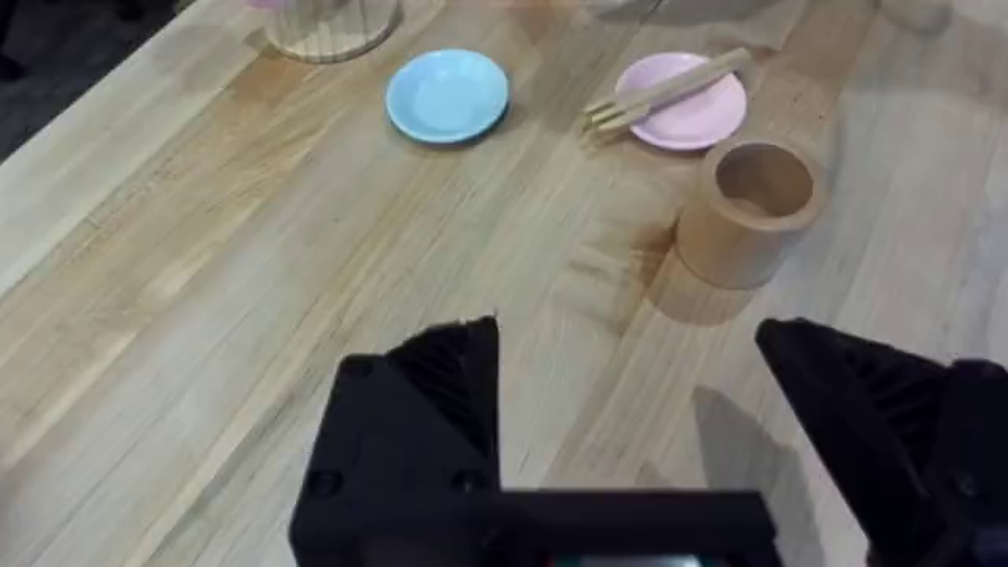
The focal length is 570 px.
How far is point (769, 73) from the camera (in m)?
0.376
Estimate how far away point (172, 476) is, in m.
0.280
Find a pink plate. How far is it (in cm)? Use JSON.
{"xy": [695, 123], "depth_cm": 35.4}
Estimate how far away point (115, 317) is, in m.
0.322
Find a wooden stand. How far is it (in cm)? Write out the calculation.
Position in the image: (741, 233)
Edges: (695, 273), (791, 148)
Size in pixels = sqrt((791 - 695)^2 + (273 - 148)^2) = 158 px
True size ≈ 7.6 cm
Distance from the camera = focal length * true size / size in pixels = 570 * 7.6 / 158 = 27.4 cm
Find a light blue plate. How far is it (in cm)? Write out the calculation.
Position in the image: (446, 95)
Edges: (386, 96), (507, 96)
Size in pixels = 507 - 386 = 121 px
True size ≈ 7.9 cm
Distance from the camera = focal length * true size / size in pixels = 570 * 7.9 / 121 = 37.2 cm
